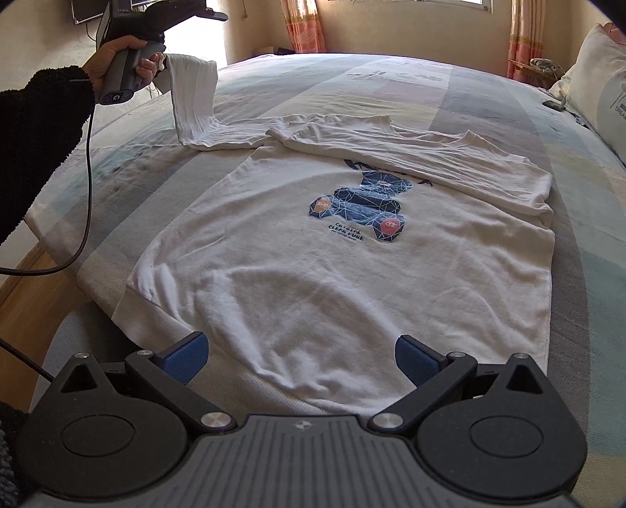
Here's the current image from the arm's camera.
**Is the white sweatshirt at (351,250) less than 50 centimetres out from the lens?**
Yep.

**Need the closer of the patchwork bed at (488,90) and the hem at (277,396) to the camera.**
The hem.

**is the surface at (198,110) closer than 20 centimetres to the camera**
Nope.

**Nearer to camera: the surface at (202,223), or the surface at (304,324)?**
The surface at (304,324).

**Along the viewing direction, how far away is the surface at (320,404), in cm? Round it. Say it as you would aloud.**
Eighteen centimetres.

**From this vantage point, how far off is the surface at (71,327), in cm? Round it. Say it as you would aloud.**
Twenty-nine centimetres.

